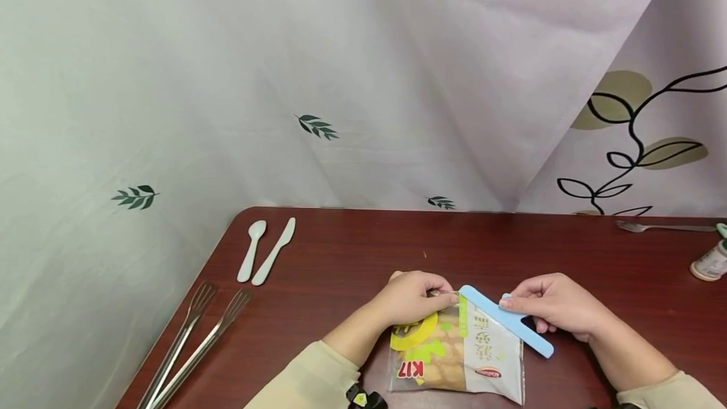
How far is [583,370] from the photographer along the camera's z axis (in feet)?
1.31

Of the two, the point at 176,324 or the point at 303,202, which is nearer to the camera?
the point at 176,324

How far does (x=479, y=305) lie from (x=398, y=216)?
0.875 feet

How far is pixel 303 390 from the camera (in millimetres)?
367

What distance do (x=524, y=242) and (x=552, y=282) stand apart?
142 millimetres

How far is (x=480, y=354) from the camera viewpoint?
0.40 m

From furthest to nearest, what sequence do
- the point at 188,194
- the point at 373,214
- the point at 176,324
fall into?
the point at 373,214, the point at 188,194, the point at 176,324

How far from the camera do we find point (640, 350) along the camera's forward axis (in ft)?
1.09

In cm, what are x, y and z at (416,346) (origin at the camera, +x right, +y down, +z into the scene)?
(7.4, 21.8, 43.5)

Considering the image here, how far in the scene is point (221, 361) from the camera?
1.633 feet

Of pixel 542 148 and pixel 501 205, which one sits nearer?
pixel 542 148

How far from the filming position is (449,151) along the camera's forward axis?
0.52 metres

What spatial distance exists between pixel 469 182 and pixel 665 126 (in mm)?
283

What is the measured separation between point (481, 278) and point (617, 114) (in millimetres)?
325

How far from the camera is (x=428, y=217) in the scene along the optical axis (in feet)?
2.13

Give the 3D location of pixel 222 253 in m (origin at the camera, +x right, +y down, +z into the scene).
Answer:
(-0.270, 0.105, 0.652)

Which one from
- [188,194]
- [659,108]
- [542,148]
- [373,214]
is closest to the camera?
[542,148]

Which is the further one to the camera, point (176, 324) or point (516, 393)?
point (176, 324)

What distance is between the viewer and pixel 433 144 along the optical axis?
1.691 ft

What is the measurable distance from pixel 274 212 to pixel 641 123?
65.7 cm

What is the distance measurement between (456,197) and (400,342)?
0.31 metres

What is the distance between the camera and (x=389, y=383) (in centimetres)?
42.6

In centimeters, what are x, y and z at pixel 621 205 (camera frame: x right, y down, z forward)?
(46.9, 0.1, 54.7)
